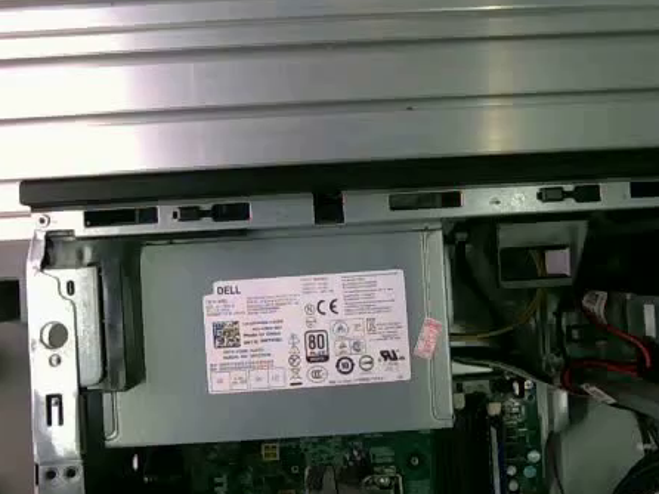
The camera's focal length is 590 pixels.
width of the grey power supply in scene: 7.8 cm
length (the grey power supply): 11.0 cm
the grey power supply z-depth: 22.3 cm
